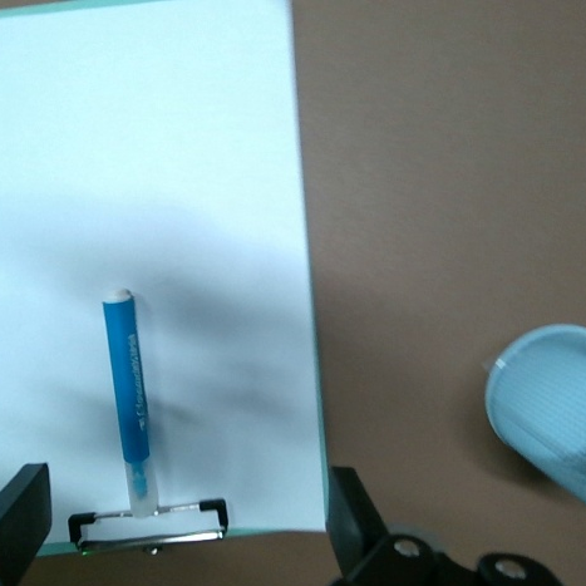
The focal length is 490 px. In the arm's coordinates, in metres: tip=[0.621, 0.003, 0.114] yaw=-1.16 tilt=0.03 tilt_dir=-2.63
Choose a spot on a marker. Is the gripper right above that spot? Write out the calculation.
Marker: pixel (129, 402)
Going straight down, the gripper lands at: (204, 377)
Error right in the image ≈ -0.042 m
Error up in the image ≈ -0.010 m
Image right, in the arm's axes = (cos(yaw), sin(yaw)) = (cos(-1.16), sin(-1.16)) = (0.399, -0.917)
Image up, in the arm's axes = (-sin(yaw), cos(yaw)) = (0.917, 0.399)
Move = error right * image right + error up * image up = -0.042 * (0.399, -0.917) + (-0.010) * (0.917, 0.399) = (-0.026, 0.035) m
Goal = tip + move = (0.621, 0.003) + (-0.026, 0.035) = (0.595, 0.038) m
Length of the move = sqrt((-0.026)^2 + 0.035^2) = 0.044 m
Lined up (within 0.02 m)? 0.044 >= 0.02, so no
